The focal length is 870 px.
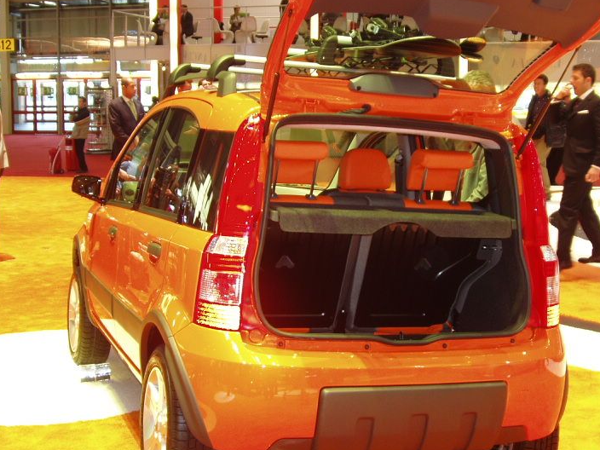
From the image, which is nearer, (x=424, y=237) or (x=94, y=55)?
(x=424, y=237)

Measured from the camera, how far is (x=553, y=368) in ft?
9.49

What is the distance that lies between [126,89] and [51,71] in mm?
23691

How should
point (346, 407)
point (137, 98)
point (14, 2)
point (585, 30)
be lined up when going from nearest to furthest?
point (346, 407)
point (585, 30)
point (137, 98)
point (14, 2)

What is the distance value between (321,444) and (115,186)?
200 cm

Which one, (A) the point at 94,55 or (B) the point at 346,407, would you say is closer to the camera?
(B) the point at 346,407

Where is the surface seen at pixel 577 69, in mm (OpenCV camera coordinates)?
(2343, -1314, 7345)

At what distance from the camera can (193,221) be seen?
2.90 m

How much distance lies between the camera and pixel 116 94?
911 inches

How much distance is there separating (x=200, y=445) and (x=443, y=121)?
53.1 inches

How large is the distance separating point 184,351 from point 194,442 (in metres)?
0.30

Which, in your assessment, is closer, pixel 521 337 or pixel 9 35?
pixel 521 337

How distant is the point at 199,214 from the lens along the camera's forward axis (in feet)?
9.42

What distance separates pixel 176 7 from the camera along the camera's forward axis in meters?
16.4

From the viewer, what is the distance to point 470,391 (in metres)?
2.70

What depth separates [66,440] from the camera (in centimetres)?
369

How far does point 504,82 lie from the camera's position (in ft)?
45.7

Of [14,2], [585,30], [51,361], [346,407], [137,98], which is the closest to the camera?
[346,407]

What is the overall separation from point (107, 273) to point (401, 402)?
167cm

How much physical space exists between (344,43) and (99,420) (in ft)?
6.66

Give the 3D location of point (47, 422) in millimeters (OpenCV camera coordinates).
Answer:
(-1138, 888, 3898)

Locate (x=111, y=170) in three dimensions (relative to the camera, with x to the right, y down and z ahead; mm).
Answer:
(-925, -269, 4240)

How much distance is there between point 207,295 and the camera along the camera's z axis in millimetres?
2682
